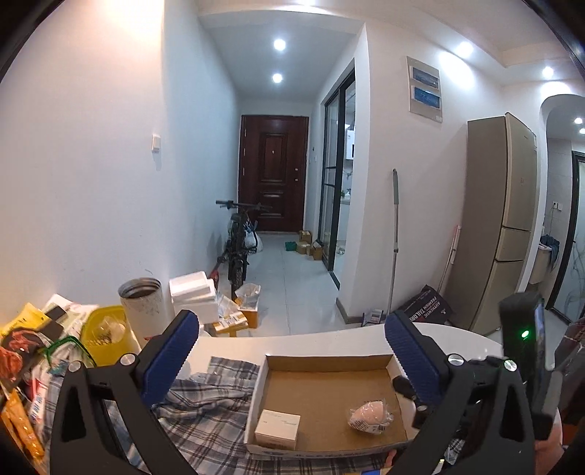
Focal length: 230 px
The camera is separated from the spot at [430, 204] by 1.44 m.
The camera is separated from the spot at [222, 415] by 0.26 m.
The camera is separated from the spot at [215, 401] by 0.28 m.
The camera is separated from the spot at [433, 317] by 1.46 m.
